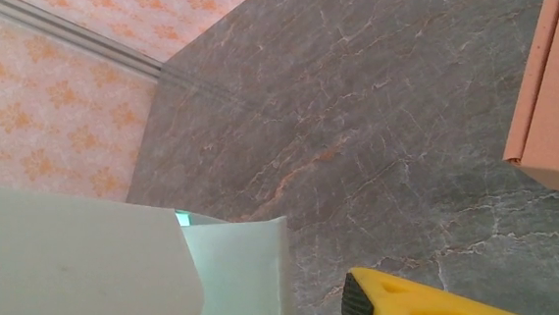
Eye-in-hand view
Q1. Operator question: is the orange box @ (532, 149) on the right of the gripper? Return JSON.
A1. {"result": true}

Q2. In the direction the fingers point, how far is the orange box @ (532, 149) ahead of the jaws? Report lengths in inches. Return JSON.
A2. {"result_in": 3}

